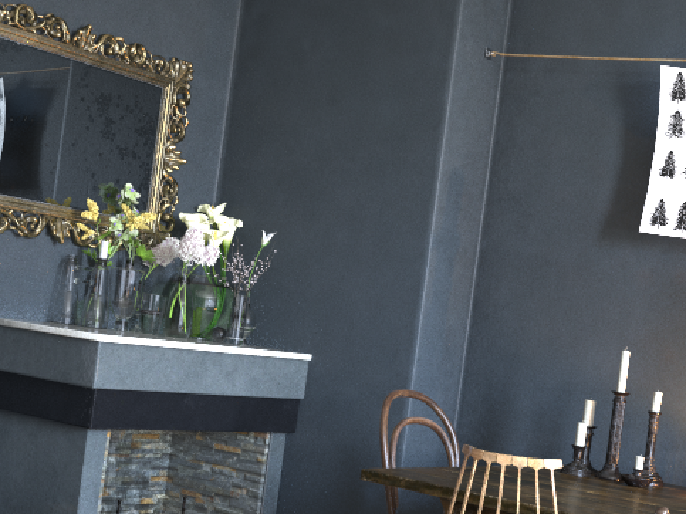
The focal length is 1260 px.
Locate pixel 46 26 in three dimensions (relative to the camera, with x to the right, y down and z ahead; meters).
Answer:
(-1.01, -0.78, 4.49)

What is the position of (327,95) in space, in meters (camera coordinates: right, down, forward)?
(-0.06, -0.61, 4.86)

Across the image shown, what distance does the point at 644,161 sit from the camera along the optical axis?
4.29 meters

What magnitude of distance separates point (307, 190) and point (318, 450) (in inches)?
39.0

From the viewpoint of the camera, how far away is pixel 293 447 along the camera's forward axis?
4.75m

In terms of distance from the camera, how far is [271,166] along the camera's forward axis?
5003 millimetres

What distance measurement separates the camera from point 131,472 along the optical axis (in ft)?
16.0

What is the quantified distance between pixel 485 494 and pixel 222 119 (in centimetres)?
254

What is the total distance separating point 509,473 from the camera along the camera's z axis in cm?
366

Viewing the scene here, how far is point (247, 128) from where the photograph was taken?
511 cm

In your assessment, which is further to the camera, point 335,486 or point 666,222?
point 335,486

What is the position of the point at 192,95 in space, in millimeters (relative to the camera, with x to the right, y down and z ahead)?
(-583, -627, 5057)

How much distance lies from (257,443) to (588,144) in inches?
64.7

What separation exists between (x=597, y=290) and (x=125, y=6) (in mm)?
2015

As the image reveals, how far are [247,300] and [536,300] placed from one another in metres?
1.08

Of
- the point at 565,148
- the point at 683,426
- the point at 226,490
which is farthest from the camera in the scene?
the point at 226,490

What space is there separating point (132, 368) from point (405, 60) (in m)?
1.50

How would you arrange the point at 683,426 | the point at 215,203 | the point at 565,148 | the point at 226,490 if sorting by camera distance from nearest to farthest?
the point at 683,426 → the point at 565,148 → the point at 226,490 → the point at 215,203

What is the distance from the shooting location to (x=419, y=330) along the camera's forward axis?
4453 mm

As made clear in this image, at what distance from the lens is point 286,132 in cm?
498

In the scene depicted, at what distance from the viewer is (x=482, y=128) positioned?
4.66m

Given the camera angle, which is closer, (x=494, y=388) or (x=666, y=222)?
(x=666, y=222)

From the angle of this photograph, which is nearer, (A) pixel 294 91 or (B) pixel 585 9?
(B) pixel 585 9
